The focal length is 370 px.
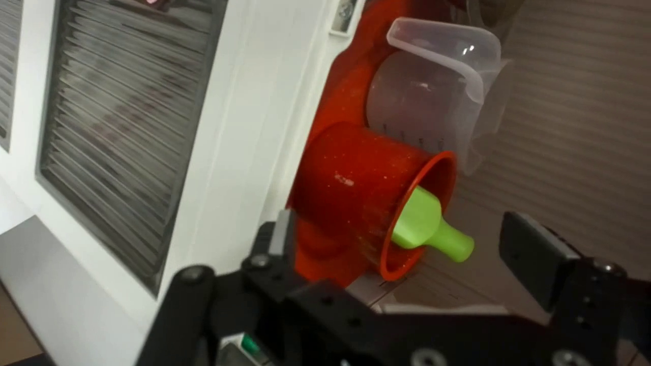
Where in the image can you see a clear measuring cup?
(422, 97)

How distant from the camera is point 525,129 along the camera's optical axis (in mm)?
379

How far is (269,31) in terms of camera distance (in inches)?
7.09

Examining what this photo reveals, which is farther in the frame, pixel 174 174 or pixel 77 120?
pixel 77 120

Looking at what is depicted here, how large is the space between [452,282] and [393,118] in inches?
9.41

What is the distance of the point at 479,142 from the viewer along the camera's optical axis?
0.891 feet

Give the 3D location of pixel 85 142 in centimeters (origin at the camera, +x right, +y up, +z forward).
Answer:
(-19.8, 3.5, 30.7)

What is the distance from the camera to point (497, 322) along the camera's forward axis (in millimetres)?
93

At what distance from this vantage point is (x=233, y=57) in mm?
195

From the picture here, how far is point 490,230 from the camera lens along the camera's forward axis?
403mm

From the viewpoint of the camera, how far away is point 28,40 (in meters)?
0.340

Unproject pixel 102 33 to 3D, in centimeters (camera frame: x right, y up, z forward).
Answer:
(-17.1, 11.5, 28.5)

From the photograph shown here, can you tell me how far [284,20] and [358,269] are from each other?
0.891 feet

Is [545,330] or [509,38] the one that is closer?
[545,330]

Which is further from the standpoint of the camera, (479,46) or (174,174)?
(174,174)

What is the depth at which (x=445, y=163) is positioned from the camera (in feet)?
0.788

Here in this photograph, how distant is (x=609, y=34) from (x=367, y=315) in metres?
0.392

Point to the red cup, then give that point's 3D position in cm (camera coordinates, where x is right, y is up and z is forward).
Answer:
[355, 178], at (1.8, 0.4, 23.5)

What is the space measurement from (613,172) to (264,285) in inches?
14.58
